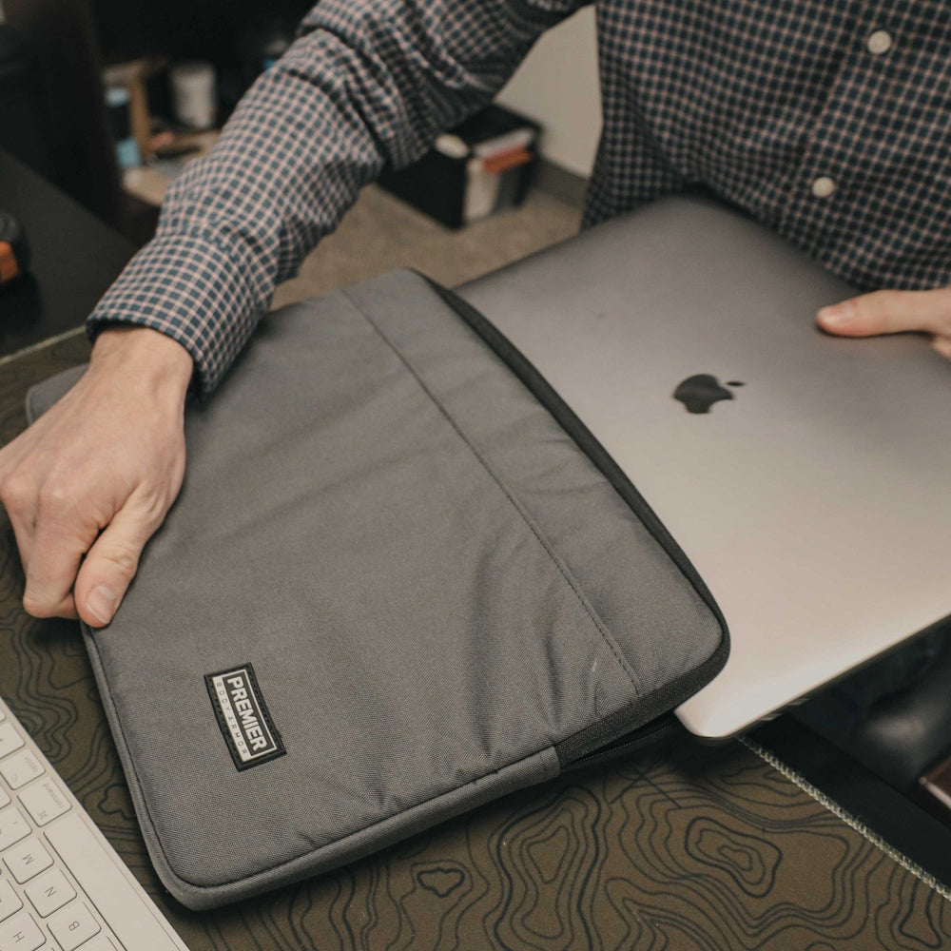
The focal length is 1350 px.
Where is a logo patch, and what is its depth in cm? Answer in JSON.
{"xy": [243, 716], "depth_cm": 70.3}
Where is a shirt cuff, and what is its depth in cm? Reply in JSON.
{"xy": [187, 299], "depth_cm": 88.9}
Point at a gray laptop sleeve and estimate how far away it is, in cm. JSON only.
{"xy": [384, 599], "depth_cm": 74.3}
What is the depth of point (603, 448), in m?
0.82
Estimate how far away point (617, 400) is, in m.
0.86
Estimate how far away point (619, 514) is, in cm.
77.4
